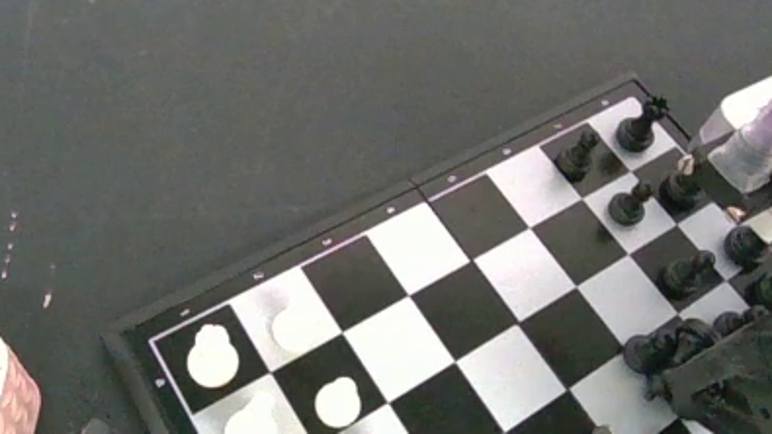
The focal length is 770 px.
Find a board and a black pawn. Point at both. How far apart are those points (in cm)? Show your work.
Board: pixel (477, 296), depth: about 30.9 cm
Black pawn: pixel (626, 208), depth: about 33.1 cm
Offset across the image: about 7.7 cm
Depth offset = 33.1 - 30.9 = 2.2 cm
Total distance = sqrt(offset across the image^2 + depth offset^2) = sqrt(7.7^2 + 2.2^2) = 8.0 cm
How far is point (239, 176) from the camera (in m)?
0.337
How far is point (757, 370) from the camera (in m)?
0.205
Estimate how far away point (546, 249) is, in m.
0.324
